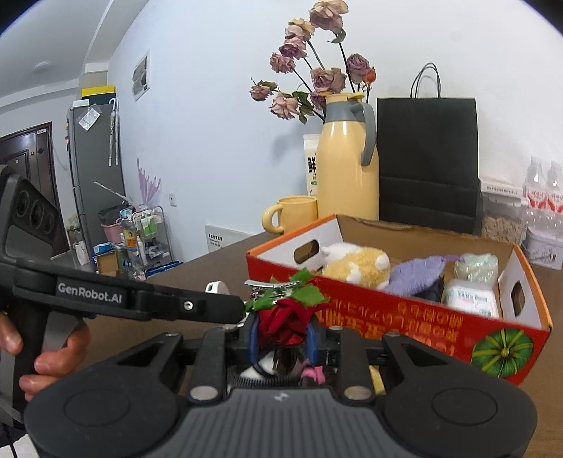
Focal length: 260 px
[INFO] depth difference (pixel (x=373, y=256) farther than pixel (x=438, y=310)) (centimeters): 13.1
[INFO] pixel (x=410, y=155) vs pixel (x=184, y=168) farther: pixel (x=184, y=168)
[INFO] pixel (x=218, y=138) distance from lens (centimeters): 109.8
